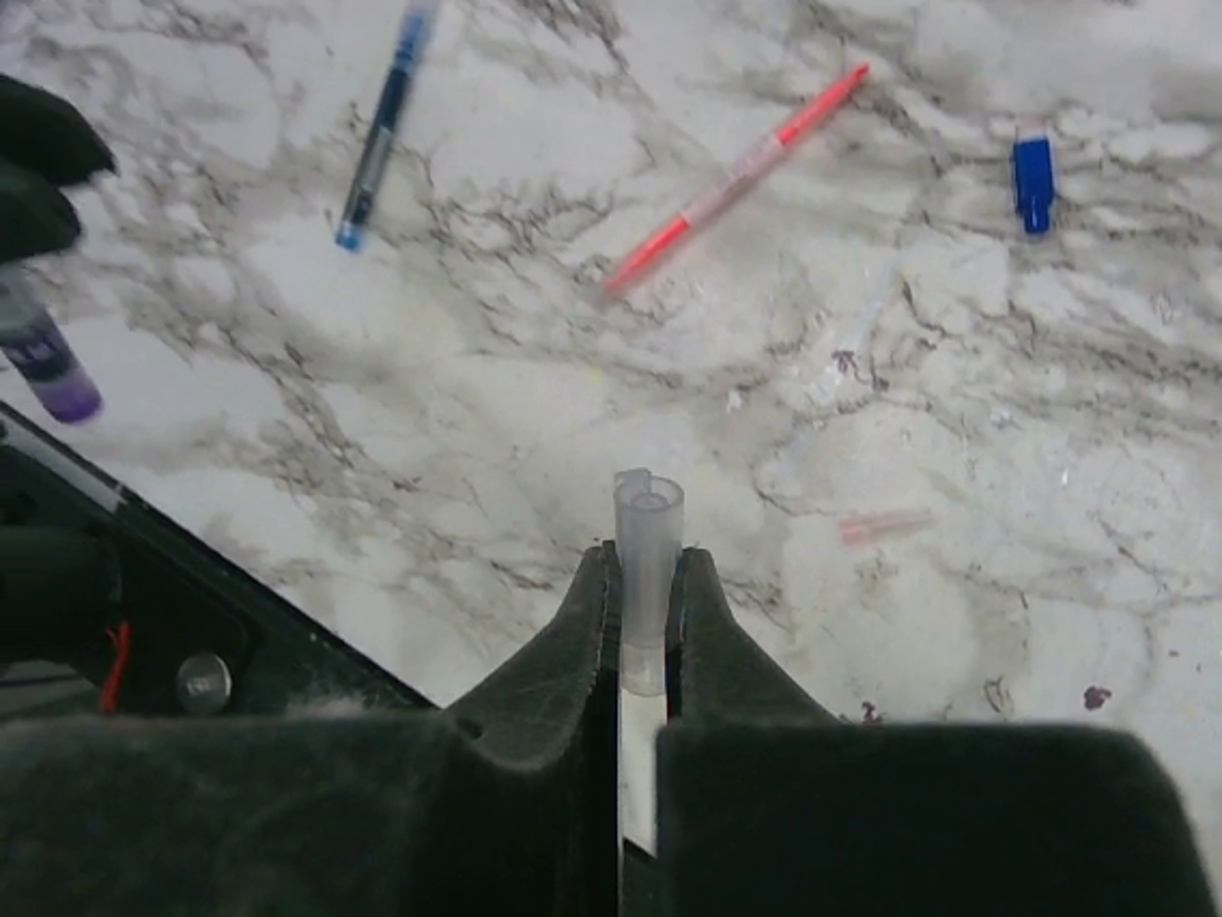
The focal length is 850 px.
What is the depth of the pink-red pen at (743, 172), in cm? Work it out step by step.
True size ≈ 13.9 cm
Opposite edges: (606, 294), (865, 65)
Apparent size = √((865 - 606)² + (294 - 65)²) = 346 px
Depth = focal length × true size / apparent size = 850 × 13.9 / 346 = 34.1 cm
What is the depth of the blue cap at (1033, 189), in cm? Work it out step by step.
True size ≈ 3.5 cm
Opposite edges: (1029, 139), (1038, 233)
Apparent size = √((1038 - 1029)² + (233 - 139)²) = 94 px
Depth = focal length × true size / apparent size = 850 × 3.5 / 94 = 31.6 cm
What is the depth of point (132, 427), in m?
0.421
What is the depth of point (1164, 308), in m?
0.301
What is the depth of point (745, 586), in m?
0.333
